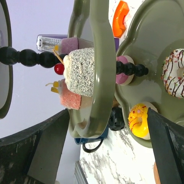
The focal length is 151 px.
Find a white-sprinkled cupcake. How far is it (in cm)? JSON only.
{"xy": [80, 72], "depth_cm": 15.0}
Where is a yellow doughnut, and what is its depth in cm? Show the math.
Pixel: (139, 120)
Edge pixels: (138, 136), (141, 103)
Span in pixels = √((141 − 138)² + (136 − 103)²) = 33 px
Real span ≈ 6.2 cm
Depth = focal length × real span / span in pixels = 151 × 6.2 / 33 = 28.4 cm
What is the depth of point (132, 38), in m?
0.345
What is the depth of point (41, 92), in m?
0.599
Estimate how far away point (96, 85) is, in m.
0.127
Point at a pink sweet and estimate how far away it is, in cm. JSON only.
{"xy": [70, 100], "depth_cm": 23.5}
